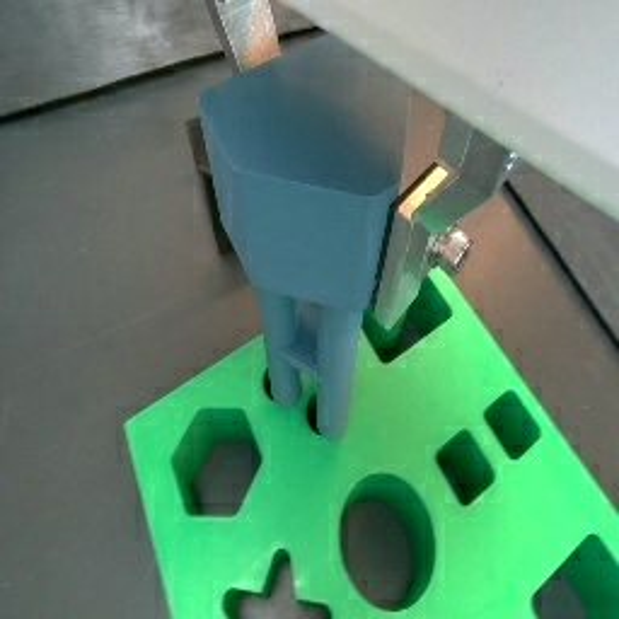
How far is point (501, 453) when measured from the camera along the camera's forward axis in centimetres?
22.3

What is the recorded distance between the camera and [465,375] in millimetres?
243

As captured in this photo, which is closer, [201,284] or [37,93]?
[201,284]

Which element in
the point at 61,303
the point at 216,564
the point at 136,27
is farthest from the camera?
the point at 136,27

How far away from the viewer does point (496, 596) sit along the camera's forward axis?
19.4 cm

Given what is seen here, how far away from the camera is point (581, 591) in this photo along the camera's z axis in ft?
0.76

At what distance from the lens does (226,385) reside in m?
0.24

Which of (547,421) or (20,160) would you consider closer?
(547,421)

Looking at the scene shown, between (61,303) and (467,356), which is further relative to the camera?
(61,303)

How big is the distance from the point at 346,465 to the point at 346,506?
0.03 meters

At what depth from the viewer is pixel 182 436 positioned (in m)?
0.23

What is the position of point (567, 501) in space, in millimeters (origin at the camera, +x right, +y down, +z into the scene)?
(150, 81, 212)

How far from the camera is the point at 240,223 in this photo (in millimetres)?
135

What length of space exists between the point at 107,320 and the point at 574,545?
343 mm

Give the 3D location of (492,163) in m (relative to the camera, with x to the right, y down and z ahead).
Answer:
(0.048, -0.028, 0.095)

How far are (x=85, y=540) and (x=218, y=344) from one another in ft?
0.44

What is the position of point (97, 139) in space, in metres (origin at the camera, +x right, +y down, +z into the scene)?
(-0.223, -0.142, 0.410)

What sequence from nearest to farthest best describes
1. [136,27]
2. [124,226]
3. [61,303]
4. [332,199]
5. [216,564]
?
[332,199] < [216,564] < [61,303] < [124,226] < [136,27]

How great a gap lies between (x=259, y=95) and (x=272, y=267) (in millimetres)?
46

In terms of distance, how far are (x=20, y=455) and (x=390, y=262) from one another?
11.29 inches

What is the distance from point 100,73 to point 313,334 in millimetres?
394

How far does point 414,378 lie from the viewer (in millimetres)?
243

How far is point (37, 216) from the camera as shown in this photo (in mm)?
364
